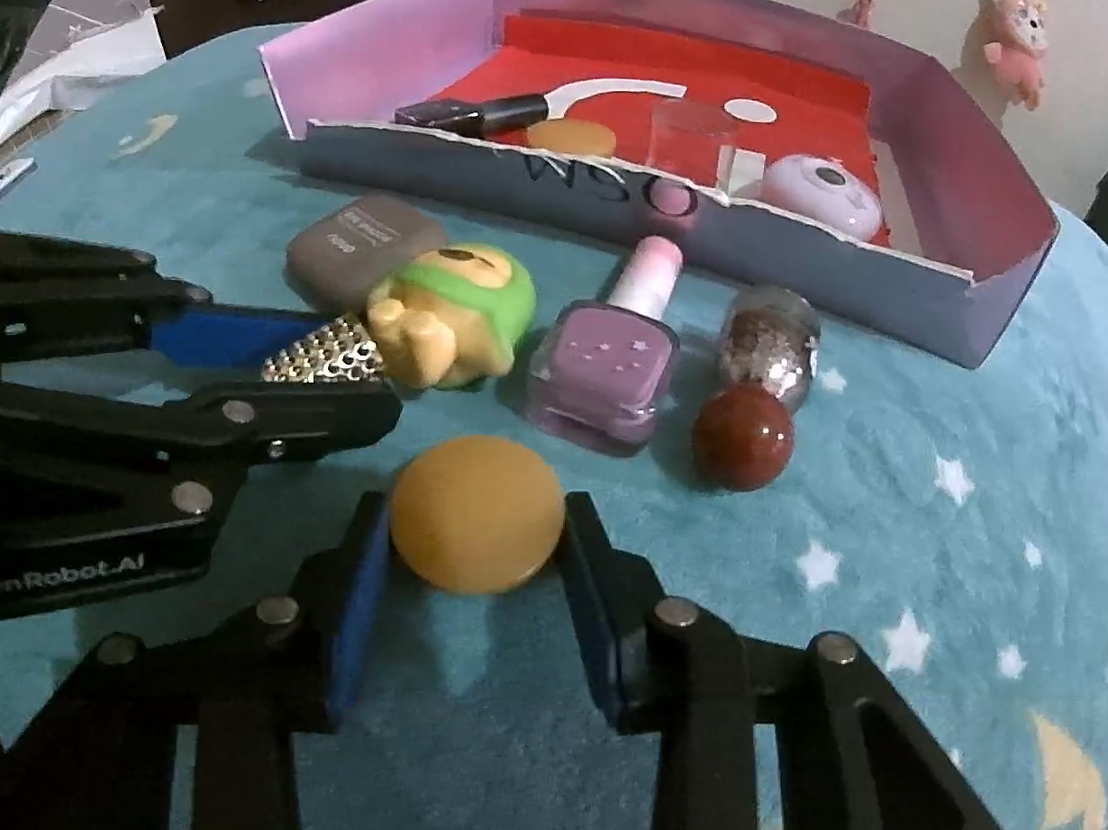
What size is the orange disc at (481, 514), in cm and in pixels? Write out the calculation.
Real size ~ 3.7 cm
Edges: (390, 514), (563, 514)
Size in pixels = 563 - 390 = 173 px
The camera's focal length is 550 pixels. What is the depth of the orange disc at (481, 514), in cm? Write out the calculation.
Distance = focal length * real size / size in pixels = 550 * 3.7 / 173 = 11.8 cm
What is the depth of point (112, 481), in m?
0.08
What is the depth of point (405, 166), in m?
0.21
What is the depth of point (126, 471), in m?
0.09
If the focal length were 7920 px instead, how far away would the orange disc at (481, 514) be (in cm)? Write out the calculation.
Distance = focal length * real size / size in pixels = 7920 * 3.7 / 173 = 169.4 cm
